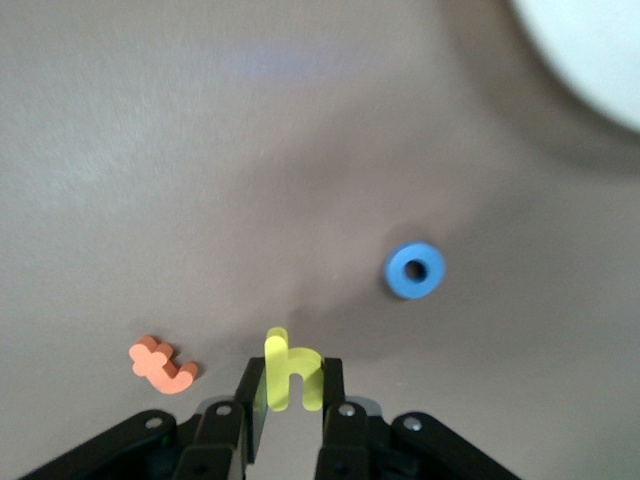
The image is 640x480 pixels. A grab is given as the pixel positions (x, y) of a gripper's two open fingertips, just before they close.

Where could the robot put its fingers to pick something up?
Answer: [[137, 389], [189, 335]]

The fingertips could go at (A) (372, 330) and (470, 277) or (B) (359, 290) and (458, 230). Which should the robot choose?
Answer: B

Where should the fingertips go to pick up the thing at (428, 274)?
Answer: [[372, 301], [452, 233]]

